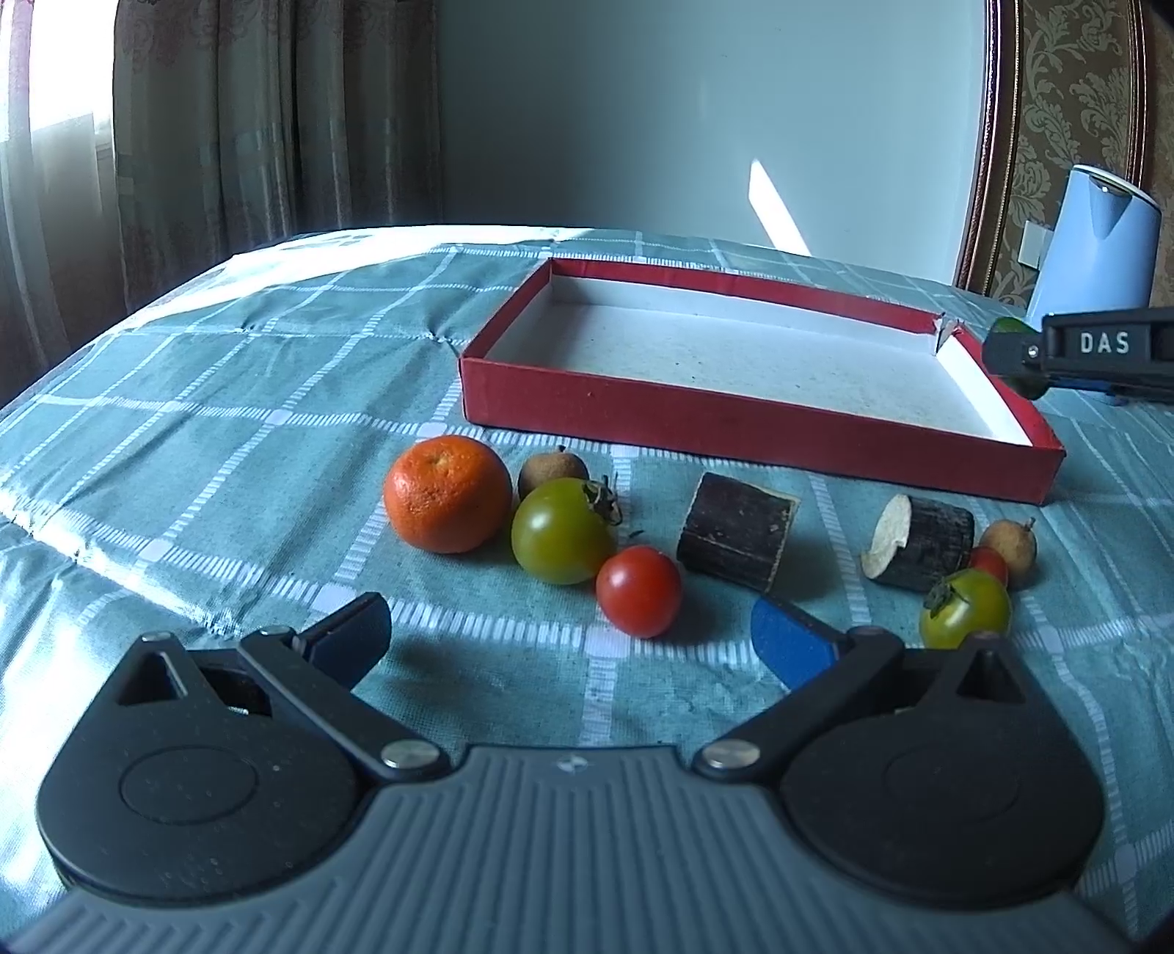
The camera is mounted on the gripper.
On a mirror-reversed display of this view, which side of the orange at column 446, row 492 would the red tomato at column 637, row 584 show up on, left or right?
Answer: left
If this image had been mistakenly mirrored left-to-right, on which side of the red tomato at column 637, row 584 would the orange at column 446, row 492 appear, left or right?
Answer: right
